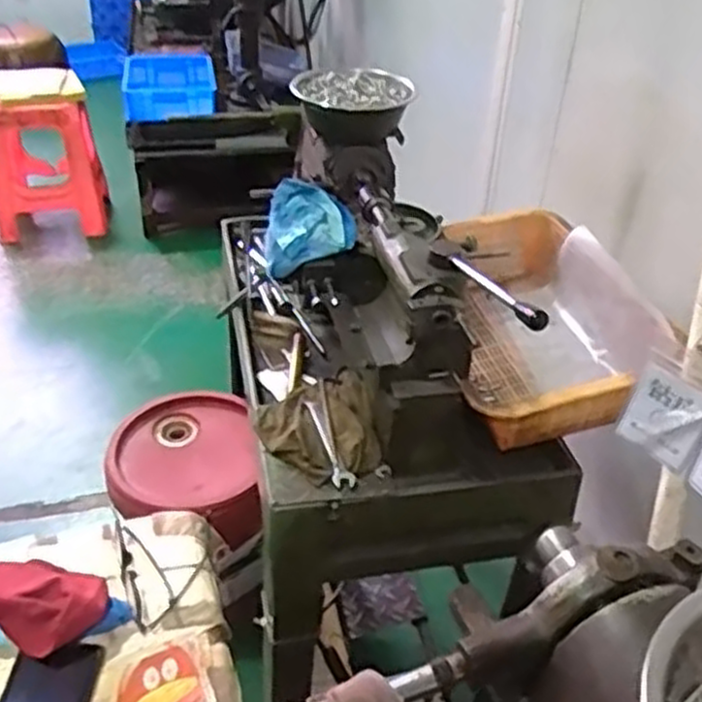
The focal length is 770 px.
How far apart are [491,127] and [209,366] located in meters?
1.09

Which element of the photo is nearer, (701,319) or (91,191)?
(701,319)

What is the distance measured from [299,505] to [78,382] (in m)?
1.50

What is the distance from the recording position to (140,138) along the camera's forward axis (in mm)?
2699

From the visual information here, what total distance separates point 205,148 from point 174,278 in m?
0.47

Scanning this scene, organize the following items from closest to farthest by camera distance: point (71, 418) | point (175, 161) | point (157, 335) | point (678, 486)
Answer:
point (678, 486)
point (71, 418)
point (157, 335)
point (175, 161)

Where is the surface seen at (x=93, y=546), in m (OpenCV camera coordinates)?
(-0.275, 0.208, 0.833)

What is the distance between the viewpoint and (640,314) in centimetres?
104.0

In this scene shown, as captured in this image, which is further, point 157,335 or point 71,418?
point 157,335

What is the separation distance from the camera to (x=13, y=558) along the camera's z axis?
816mm

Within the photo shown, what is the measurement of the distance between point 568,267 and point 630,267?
0.17 metres

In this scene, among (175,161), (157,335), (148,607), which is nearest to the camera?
(148,607)

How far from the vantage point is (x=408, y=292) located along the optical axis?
0.83 meters

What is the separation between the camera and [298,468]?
895mm

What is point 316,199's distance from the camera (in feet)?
3.33

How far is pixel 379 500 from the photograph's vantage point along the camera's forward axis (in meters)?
0.88

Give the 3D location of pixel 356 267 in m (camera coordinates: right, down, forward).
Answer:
(0.007, -0.114, 1.036)

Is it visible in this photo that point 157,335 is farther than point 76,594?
Yes

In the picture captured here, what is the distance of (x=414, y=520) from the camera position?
0.92 m

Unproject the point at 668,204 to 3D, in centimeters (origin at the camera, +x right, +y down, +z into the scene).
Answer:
(50.1, -23.2, 120.9)

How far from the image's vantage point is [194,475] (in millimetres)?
1404

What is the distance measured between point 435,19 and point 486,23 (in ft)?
0.53
